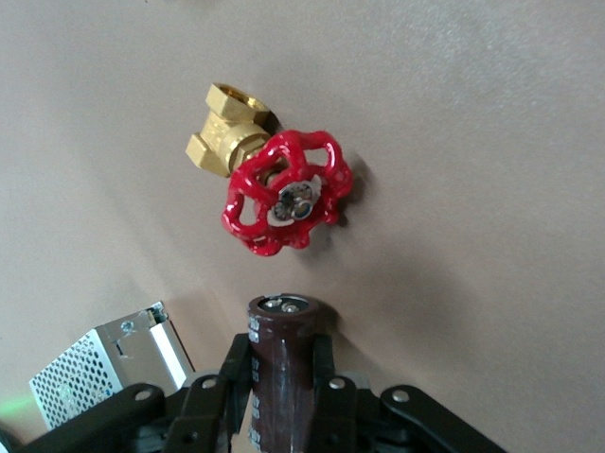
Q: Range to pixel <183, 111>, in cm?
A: I'd estimate 19 centimeters.
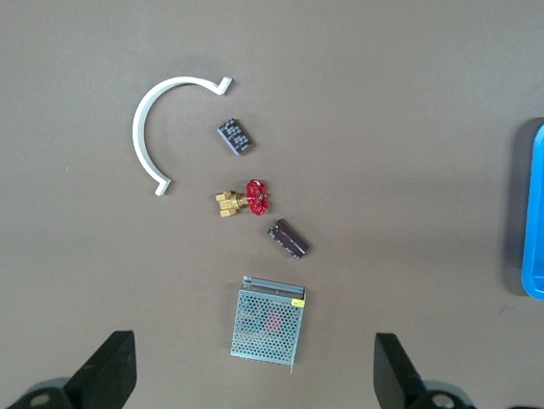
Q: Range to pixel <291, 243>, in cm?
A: I'd estimate 60 centimeters.
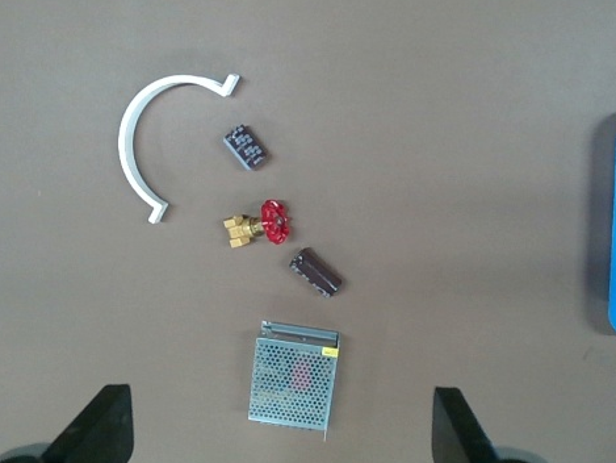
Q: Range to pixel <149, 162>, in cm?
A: I'd estimate 62 centimeters.
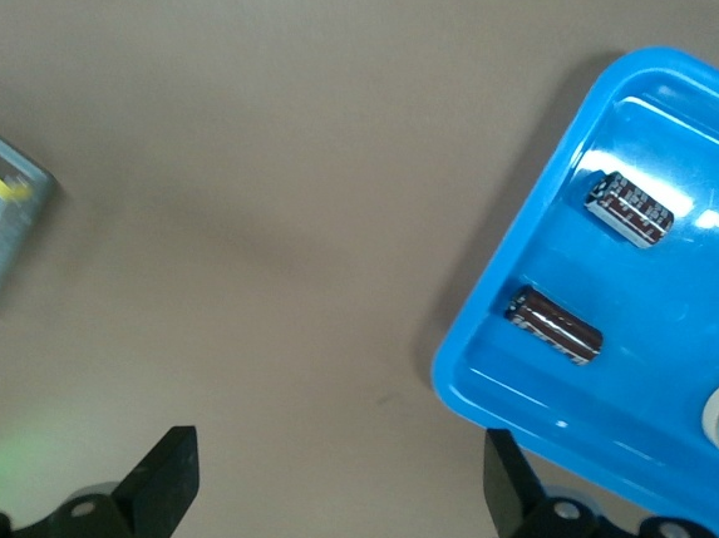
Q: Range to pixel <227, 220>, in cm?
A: I'd estimate 36 centimeters.
